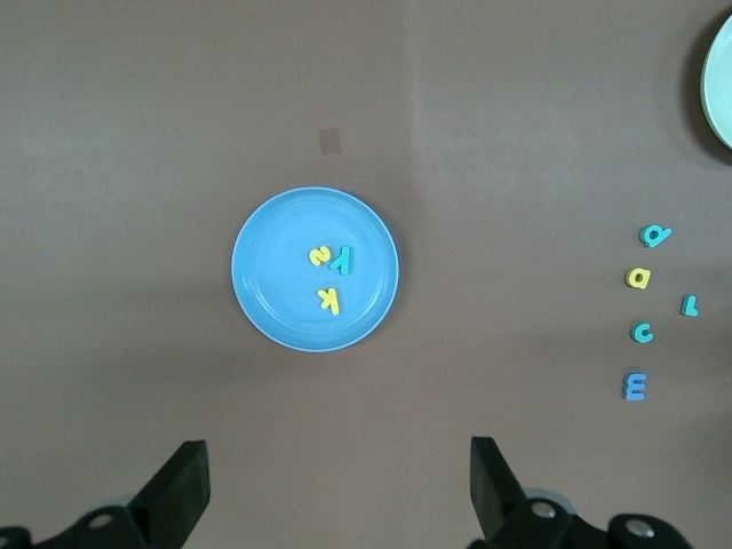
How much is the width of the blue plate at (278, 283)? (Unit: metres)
I'd say 0.197m.
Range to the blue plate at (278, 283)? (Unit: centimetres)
54.6cm, roughly.
